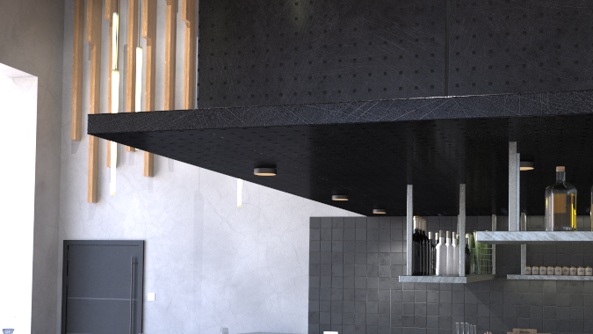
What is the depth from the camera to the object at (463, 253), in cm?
692.9
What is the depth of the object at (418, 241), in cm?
495.5
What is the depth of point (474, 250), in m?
6.855
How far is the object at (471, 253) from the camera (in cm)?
695.3
